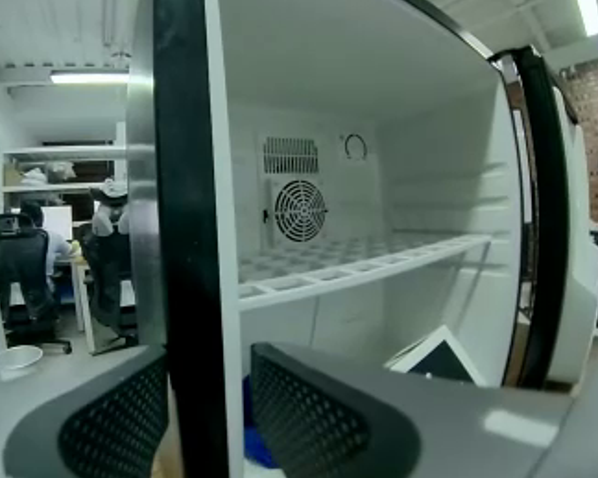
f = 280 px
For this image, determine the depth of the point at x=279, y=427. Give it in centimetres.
9
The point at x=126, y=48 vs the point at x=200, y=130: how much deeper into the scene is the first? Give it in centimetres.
206
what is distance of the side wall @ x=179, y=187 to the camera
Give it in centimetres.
9
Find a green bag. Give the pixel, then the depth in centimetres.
can't see any green bag
